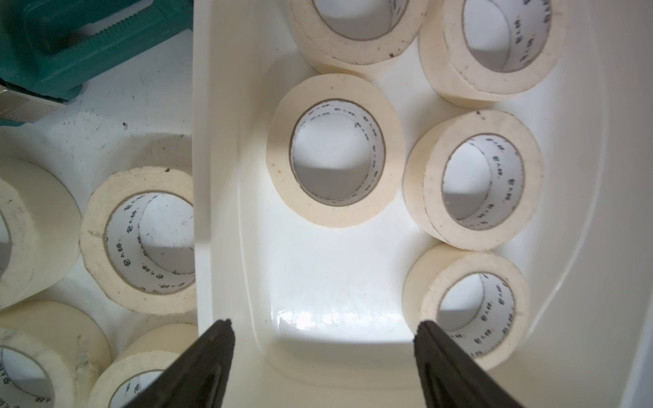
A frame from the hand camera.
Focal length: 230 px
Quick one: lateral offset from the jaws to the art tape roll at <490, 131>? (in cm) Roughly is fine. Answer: 14 cm right
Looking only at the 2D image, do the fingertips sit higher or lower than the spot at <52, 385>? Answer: Higher
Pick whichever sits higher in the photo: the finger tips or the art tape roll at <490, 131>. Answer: The art tape roll at <490, 131>
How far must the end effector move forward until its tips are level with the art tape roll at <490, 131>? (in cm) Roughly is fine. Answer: Roughly 14 cm
